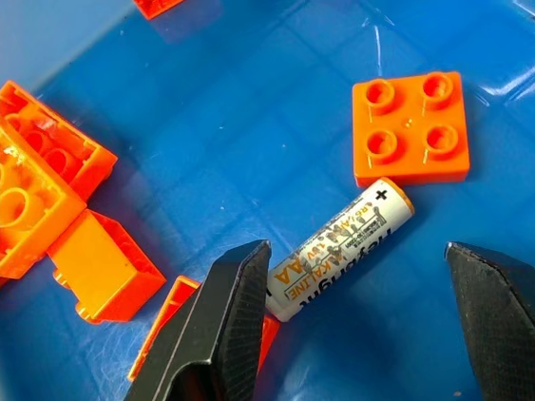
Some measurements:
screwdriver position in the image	not in the image
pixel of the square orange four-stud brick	(410,128)
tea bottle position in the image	tea bottle not found
